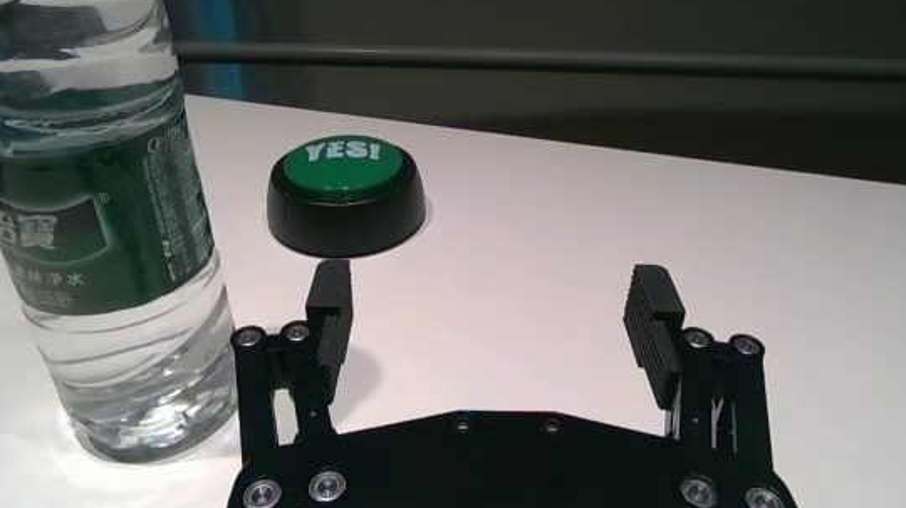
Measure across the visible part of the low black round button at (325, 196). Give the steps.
Physical size ≈ 8.1 cm
Edges: (269, 196), (423, 196)
Size in pixels = 423 - 269 = 154 px
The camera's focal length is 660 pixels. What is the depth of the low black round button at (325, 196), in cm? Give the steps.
Distance from the camera = focal length × physical size / size in pixels = 660 × 8.1 / 154 = 34.7 cm
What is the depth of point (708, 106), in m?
0.95
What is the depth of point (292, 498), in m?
0.10
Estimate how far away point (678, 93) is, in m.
0.95
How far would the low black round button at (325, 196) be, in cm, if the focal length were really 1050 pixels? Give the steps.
Distance from the camera = focal length × physical size / size in pixels = 1050 × 8.1 / 154 = 55.2 cm
